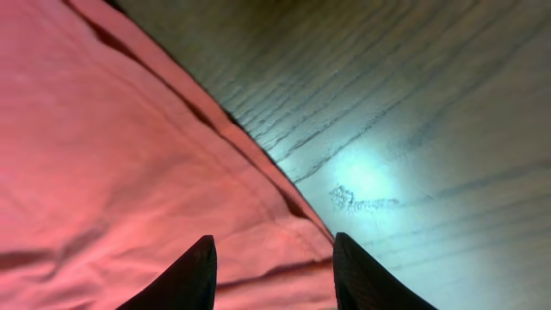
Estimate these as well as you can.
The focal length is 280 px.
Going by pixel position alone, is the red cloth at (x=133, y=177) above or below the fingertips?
above
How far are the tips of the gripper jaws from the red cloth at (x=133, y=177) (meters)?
~0.117m
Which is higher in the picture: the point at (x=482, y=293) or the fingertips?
the fingertips
